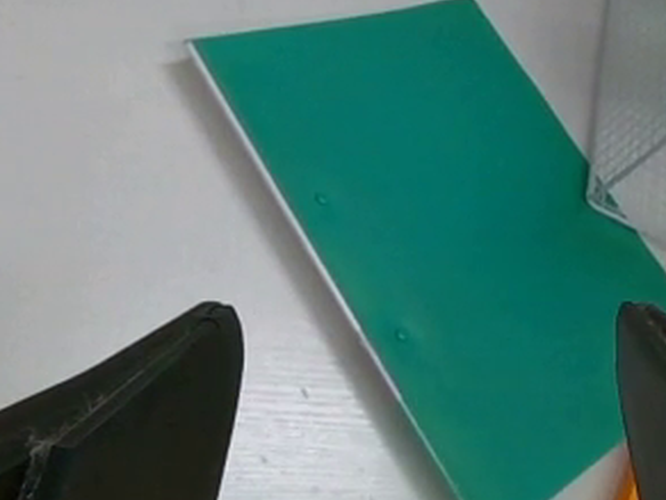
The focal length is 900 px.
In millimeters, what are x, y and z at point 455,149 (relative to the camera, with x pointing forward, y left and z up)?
(564, -78, 64)

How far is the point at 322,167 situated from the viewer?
512 mm

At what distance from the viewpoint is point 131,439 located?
0.105m

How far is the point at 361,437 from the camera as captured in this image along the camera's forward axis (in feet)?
1.491

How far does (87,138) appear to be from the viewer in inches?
18.81

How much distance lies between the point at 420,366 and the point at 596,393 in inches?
4.60

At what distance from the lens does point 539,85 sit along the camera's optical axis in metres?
0.628

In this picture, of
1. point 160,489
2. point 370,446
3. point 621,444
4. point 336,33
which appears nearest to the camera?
point 160,489

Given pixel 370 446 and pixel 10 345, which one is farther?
pixel 370 446

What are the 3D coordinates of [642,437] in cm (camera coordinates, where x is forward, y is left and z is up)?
(12.3, -4.4, -2.7)

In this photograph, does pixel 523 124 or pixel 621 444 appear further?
pixel 523 124

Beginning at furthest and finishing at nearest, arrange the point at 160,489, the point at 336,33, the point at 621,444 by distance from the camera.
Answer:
the point at 336,33
the point at 621,444
the point at 160,489

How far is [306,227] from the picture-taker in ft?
1.594

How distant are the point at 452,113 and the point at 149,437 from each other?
49.3cm

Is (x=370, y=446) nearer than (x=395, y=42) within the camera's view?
Yes

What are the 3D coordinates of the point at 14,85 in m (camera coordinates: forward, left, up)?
(0.477, 0.160, 0.084)

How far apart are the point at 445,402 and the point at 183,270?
152 mm

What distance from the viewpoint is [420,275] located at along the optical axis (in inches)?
19.93

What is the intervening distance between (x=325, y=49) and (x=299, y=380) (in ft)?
0.713

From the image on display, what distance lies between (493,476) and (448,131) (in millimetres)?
222

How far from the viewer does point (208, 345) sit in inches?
5.29

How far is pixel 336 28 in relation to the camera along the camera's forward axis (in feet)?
1.883

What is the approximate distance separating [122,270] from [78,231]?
28 mm
